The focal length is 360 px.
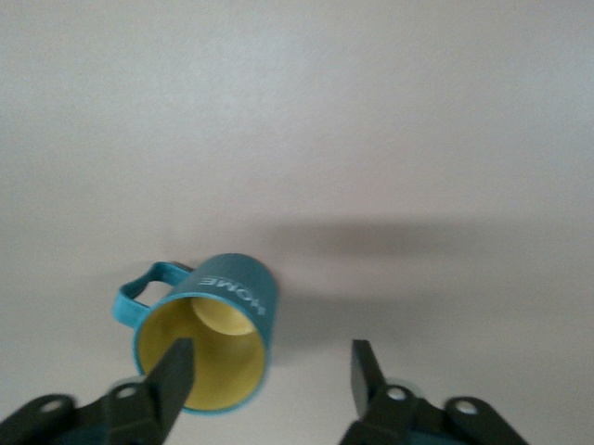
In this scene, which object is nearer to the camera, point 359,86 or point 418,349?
point 359,86

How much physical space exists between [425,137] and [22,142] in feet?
1.036

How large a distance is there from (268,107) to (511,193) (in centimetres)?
20.1

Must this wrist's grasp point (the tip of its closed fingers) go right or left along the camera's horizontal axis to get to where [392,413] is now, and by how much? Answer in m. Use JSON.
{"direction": "right", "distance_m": 0.037}

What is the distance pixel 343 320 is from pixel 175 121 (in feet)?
0.690

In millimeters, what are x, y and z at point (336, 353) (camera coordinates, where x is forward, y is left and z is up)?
(310, -32, -113)

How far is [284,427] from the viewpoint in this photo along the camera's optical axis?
32.6cm

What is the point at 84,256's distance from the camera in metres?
0.299

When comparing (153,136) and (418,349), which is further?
(418,349)

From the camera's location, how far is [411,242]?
0.952 ft

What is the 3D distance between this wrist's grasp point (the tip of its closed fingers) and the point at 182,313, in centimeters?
13.5

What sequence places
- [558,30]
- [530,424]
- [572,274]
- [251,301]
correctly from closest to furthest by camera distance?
[251,301] → [558,30] → [572,274] → [530,424]

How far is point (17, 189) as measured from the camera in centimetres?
28.9

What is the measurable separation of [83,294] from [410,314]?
0.916 feet

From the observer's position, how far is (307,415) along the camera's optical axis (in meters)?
0.323

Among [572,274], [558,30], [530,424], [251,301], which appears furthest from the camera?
[530,424]

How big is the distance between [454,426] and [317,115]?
225mm

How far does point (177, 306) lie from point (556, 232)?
0.303m

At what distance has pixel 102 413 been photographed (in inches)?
4.11

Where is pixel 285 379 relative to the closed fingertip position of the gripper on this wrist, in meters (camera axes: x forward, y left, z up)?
(0.153, 0.002, -0.078)

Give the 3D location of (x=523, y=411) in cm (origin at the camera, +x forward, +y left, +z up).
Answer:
(31.8, -20.1, -16.8)

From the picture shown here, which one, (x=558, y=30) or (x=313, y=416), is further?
(x=313, y=416)

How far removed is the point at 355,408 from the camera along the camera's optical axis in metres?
0.321

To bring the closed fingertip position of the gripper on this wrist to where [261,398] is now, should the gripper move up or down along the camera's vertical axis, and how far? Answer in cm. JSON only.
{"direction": "down", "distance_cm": 9.7}

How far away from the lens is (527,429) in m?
0.321

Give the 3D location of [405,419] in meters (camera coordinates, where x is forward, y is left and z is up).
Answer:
(0.099, -0.029, -0.054)

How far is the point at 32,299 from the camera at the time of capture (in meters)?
0.308
